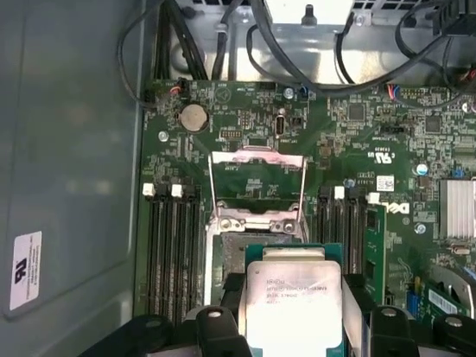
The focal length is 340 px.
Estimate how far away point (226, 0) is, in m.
0.264
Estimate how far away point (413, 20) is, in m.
0.280
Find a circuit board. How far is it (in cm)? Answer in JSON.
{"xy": [345, 141], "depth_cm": 25.9}
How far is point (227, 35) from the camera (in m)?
0.280
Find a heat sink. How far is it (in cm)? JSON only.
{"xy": [474, 209], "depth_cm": 24.5}
